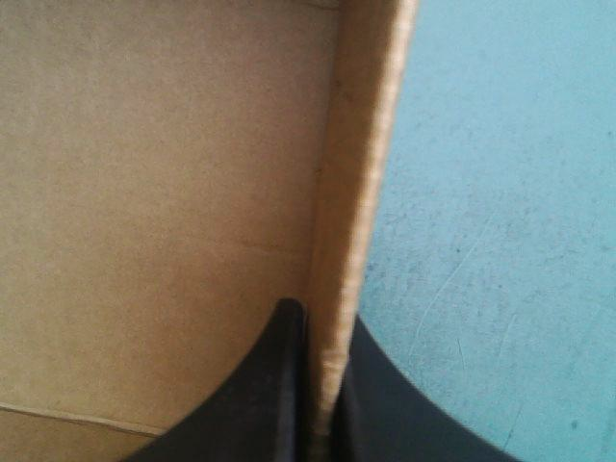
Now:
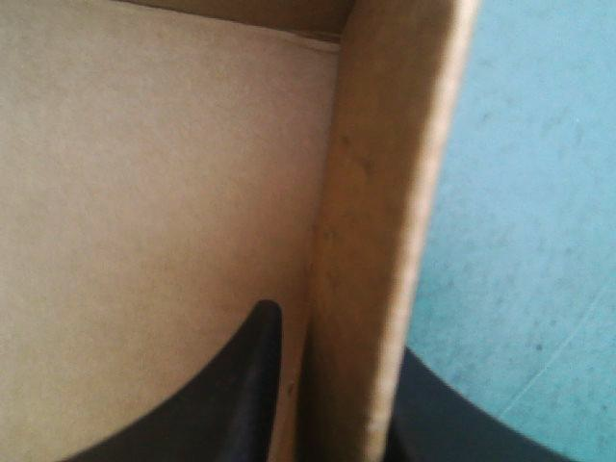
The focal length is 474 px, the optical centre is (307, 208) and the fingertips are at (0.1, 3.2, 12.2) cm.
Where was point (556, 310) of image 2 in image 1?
[466, 228]
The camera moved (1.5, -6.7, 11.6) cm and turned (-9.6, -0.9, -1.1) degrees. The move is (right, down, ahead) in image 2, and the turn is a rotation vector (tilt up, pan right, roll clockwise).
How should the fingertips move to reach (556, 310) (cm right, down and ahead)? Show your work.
In image 1: (466, 228)
Lens distortion: small
Without the rotation = (466, 228) rotated by (9.6, 0.9, 1.1) degrees = (476, 151)
Disparity in y = 151 − 310 = -159 px
Pixels from centre = 151 − 208 = -57 px
Depth = (focal length × move down − pixels from centre × move ahead) / disparity = (474 × (-6.7) − (-57) × 11.6) / (-159) = (-3175.8 − (-661.2)) / (-159) = -2514.6 / (-159) = 15.8 cm
Right of the camera = (x − centre x) × depth / focal length = (556 − 307) × 15.8 / 474 = 8.3 cm
Down from the camera = (y − centre y) × depth / focal length = (310 − 208) × 15.8 / 474 = 3.4 cm
From the fingertips = (right, down, depth) − fingertips = (8.3, 3.4, 15.8) − (0.1, 3.2, 12.2) = (8.2, 0.2, 3.6) cm
Would closing now pinch that exact spot? no
